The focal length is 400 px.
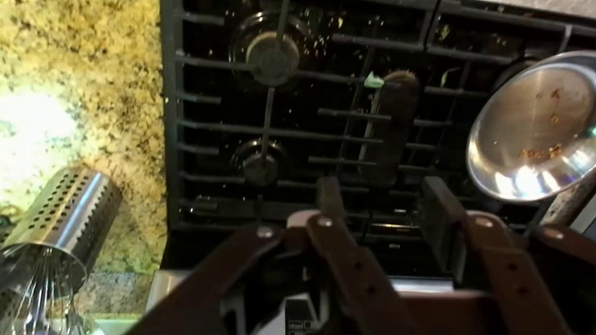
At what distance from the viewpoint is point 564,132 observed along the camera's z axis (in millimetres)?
676

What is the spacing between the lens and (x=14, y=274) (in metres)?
0.56

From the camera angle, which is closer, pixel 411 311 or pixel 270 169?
pixel 411 311

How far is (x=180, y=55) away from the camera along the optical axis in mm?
577

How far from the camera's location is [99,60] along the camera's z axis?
59.7cm

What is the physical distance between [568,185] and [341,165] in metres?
0.38

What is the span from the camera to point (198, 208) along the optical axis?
73.8cm

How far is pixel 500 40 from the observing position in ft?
1.99

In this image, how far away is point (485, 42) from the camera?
1.987 feet

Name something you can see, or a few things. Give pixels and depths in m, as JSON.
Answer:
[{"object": "stove grates", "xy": [268, 130], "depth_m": 0.654}]

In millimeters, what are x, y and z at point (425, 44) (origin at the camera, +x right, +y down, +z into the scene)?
(188, -181, 593)

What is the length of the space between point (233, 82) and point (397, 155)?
304mm

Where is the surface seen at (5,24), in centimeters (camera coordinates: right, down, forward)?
(-39.6, -19.4, 56.1)

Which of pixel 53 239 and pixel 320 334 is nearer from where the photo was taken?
pixel 320 334

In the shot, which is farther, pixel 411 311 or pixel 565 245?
pixel 565 245

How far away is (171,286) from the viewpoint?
662 mm

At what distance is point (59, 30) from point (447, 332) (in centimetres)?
64.7

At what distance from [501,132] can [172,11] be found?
54.7 cm
